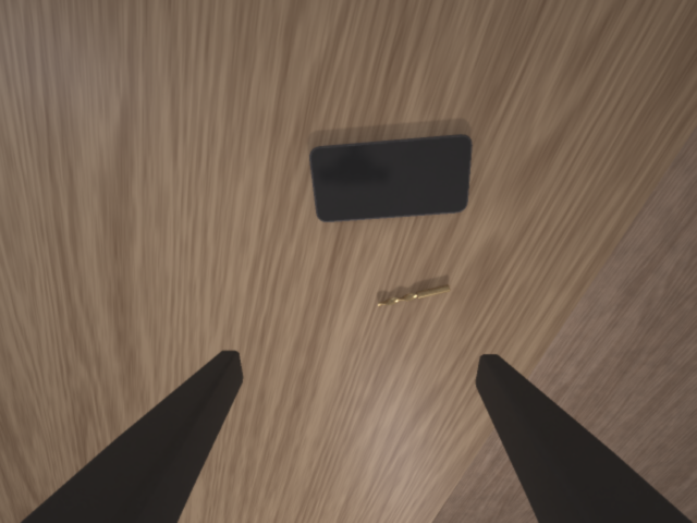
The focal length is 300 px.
Question: What's the distance to the phone at (391, 178) from the camera position? Tell me briefly.
Answer: Close to 286 millimetres.

Question: If I'm looking through this camera, how far away is the spot at pixel (662, 71)? Tell me briefly.
Answer: Roughly 256 millimetres from the viewpoint.

Question: please estimate depth for the spot at pixel (131, 251)
Tell me briefly.
Answer: Approximately 329 millimetres.

Question: Along the viewing direction, how far away is the spot at pixel (74, 156)? Tell me briefly.
Answer: Around 291 millimetres.

Question: What is the depth value of the spot at pixel (24, 186)? Tell me briefly.
Answer: Somewhere near 303 millimetres.

